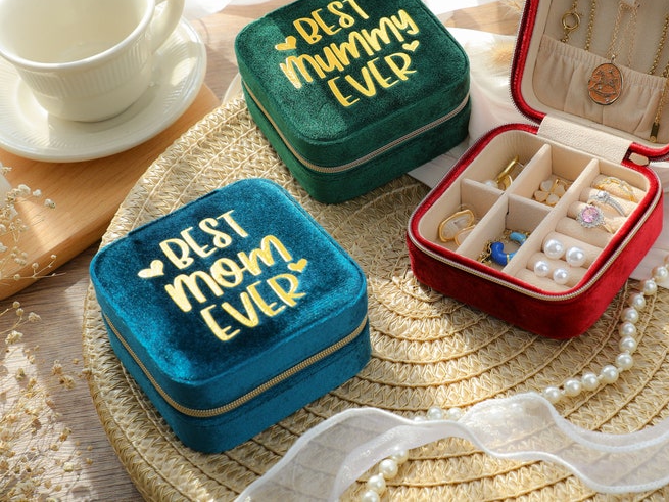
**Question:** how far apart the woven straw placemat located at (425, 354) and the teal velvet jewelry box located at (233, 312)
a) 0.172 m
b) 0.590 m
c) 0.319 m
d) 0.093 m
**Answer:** d) 0.093 m

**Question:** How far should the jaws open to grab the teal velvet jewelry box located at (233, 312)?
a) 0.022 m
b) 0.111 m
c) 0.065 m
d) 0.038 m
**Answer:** b) 0.111 m

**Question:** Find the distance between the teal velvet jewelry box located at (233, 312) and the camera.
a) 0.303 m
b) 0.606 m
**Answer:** b) 0.606 m

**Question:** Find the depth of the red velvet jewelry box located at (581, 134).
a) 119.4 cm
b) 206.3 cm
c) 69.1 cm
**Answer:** c) 69.1 cm

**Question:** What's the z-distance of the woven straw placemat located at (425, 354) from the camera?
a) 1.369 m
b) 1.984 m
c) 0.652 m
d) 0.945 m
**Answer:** c) 0.652 m

